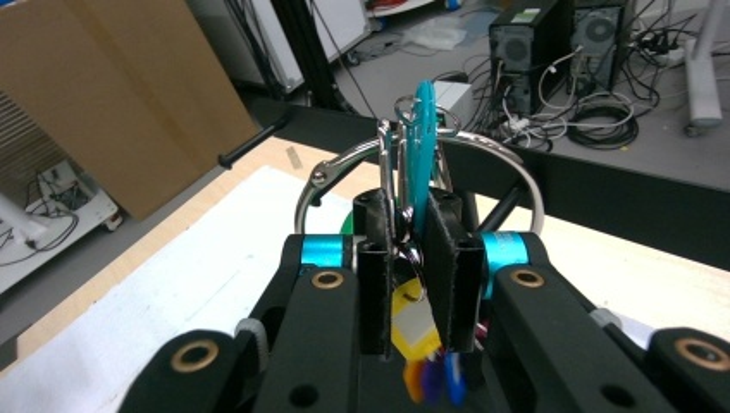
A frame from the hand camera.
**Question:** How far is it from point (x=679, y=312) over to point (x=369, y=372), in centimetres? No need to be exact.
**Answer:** distance from point (x=679, y=312) to point (x=369, y=372) is roughly 22 cm

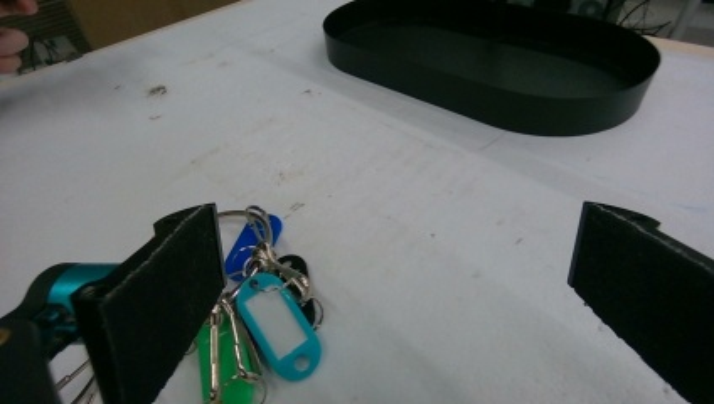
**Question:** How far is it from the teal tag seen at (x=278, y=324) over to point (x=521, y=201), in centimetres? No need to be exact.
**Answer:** distance from the teal tag seen at (x=278, y=324) to point (x=521, y=201) is roughly 15 cm

